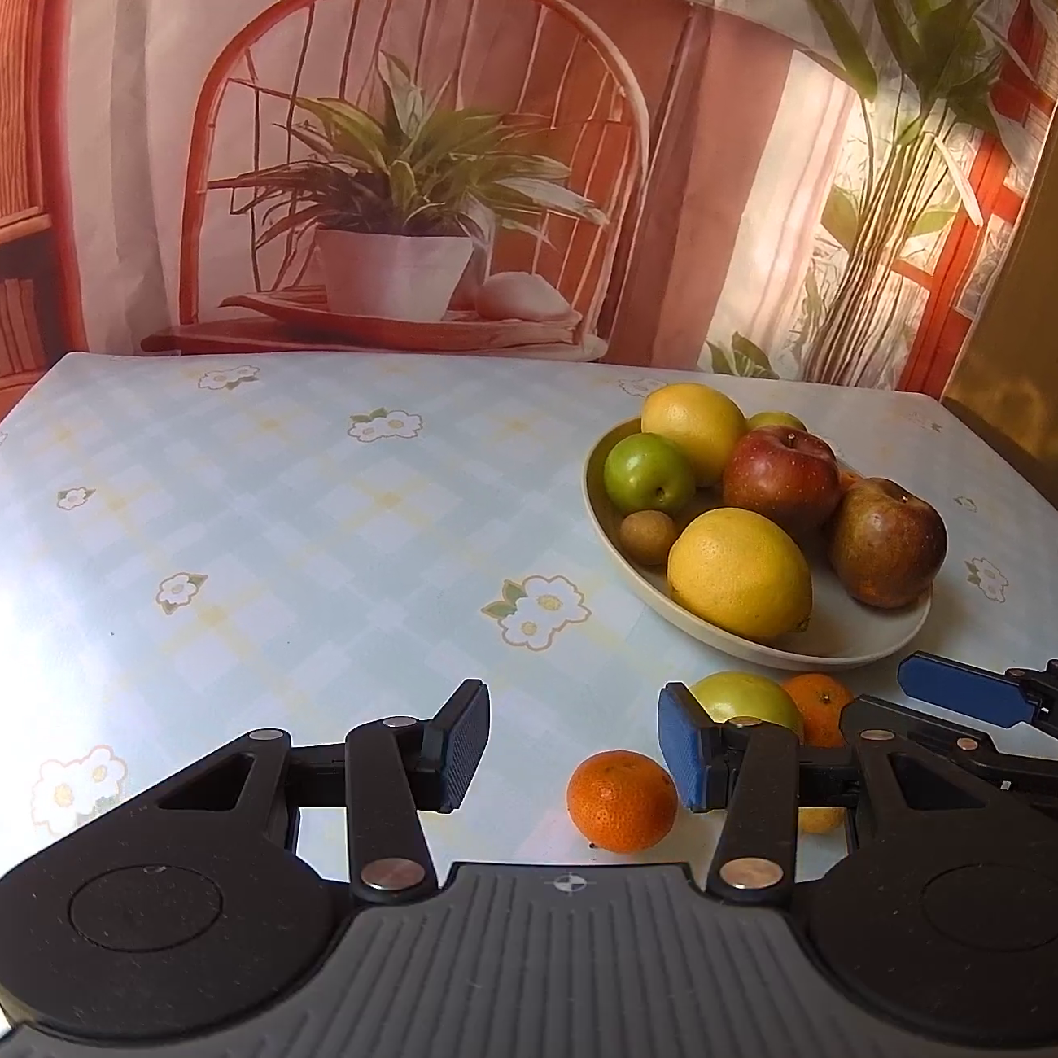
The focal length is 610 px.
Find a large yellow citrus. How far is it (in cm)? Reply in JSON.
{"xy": [735, 567], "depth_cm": 23.1}
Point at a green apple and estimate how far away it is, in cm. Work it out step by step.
Location: (649, 472)
Opposite edges: (604, 474), (692, 474)
Size in pixels = 692 - 604 = 88 px
Physical size ~ 4.3 cm
Distance from the camera = focal length * physical size / size in pixels = 610 * 4.3 / 88 = 29.8 cm
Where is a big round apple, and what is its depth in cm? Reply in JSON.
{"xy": [889, 541], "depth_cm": 26.1}
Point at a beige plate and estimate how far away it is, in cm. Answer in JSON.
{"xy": [848, 633], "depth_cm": 27.5}
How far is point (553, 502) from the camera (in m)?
0.320
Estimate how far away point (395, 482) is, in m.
0.311
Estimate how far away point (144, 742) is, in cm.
17.5
